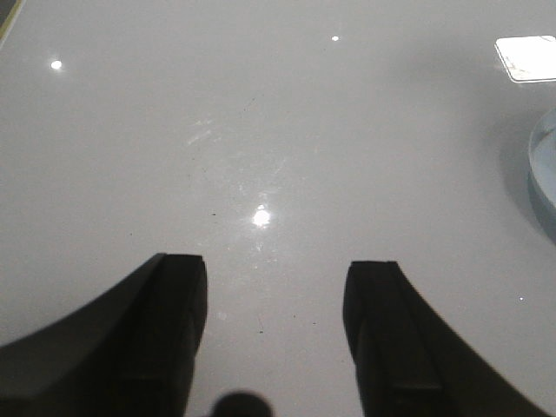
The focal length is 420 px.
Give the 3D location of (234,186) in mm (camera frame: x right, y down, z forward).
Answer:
(-42, -3, 398)

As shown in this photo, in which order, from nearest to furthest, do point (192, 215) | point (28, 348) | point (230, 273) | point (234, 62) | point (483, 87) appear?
point (28, 348) → point (230, 273) → point (192, 215) → point (483, 87) → point (234, 62)

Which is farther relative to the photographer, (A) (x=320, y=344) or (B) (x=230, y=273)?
(B) (x=230, y=273)

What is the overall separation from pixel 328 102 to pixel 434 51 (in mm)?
145

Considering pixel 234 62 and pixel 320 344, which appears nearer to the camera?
pixel 320 344

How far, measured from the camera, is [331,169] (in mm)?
403

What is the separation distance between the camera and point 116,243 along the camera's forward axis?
1.214 feet

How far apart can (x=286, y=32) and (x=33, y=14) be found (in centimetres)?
34.9

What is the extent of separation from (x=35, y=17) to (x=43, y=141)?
0.784ft

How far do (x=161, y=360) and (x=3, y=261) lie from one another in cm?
35.7

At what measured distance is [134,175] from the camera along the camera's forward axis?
0.412 meters

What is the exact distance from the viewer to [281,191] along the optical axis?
392mm

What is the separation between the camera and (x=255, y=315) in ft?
1.071

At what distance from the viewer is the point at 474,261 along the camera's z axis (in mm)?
342

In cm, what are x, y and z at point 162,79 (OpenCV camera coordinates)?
(-13.4, -12.6, 49.1)

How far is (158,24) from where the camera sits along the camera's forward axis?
21.74 inches

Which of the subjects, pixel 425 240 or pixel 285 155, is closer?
pixel 425 240

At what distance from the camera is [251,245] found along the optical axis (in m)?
0.361

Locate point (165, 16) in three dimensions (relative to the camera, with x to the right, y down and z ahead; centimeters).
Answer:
(-14.8, -22.5, 56.1)

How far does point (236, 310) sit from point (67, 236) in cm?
16.8

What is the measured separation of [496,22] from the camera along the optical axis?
20.27 inches

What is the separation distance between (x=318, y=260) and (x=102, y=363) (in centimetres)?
28.5

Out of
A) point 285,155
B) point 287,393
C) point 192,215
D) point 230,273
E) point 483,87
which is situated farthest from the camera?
point 483,87
